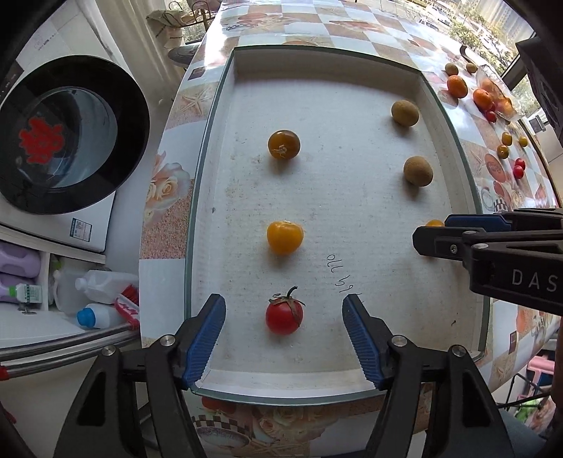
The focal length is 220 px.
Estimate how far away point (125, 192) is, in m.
0.74
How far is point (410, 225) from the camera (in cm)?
14.7
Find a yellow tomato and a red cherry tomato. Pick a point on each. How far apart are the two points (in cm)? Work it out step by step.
Yellow tomato: pixel (284, 237), depth ≈ 12.7 cm
Red cherry tomato: pixel (284, 315), depth ≈ 11.8 cm
Gap in the image plane ≈ 4.4 cm
Depth gap = 12.7 - 11.8 = 0.9 cm
Total distance = sqrt(gap in the image plane^2 + depth gap^2) = sqrt(4.4^2 + 0.9^2) = 4.5 cm
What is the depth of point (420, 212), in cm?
14.9
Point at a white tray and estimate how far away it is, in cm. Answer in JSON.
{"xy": [316, 67], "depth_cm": 17.4}
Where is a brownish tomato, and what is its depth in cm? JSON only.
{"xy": [283, 144], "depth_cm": 13.9}
